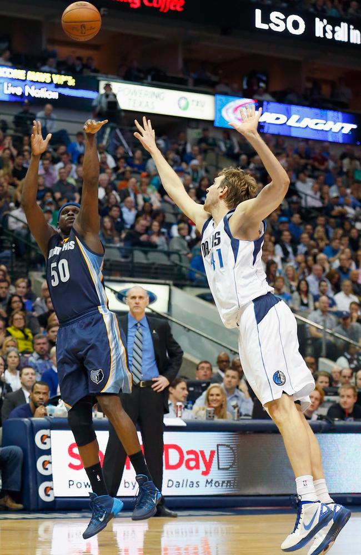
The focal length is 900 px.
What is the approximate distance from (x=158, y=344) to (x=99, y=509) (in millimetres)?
3032

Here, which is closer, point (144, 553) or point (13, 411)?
point (144, 553)

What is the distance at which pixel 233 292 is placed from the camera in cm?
586

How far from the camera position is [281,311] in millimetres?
5832

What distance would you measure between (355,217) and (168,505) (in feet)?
47.9

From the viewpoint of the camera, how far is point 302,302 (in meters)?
17.7

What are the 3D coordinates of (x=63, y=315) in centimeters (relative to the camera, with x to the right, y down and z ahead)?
(-85, 27, 653)

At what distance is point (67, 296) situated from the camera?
6508mm

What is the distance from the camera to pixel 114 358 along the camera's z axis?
6.41 meters

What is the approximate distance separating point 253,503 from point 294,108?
17.3 metres

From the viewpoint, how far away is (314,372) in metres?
14.0

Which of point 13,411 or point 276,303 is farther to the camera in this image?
point 13,411

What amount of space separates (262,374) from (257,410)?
5567 millimetres

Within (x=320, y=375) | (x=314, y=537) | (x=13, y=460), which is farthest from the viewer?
(x=320, y=375)

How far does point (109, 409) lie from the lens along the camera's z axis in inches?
252

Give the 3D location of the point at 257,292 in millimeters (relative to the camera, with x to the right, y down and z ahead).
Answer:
(504, 99, 5879)

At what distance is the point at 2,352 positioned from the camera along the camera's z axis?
39.7 feet

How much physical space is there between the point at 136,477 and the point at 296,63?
26.0 meters

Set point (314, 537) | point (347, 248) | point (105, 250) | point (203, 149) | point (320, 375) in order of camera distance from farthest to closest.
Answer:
point (203, 149) > point (347, 248) > point (105, 250) > point (320, 375) > point (314, 537)

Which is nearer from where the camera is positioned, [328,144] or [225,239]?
[225,239]

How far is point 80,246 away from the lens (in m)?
6.52

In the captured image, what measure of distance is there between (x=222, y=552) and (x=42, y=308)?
9.12 m

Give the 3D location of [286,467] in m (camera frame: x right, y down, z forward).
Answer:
(1.20, 2.16, 10.24)
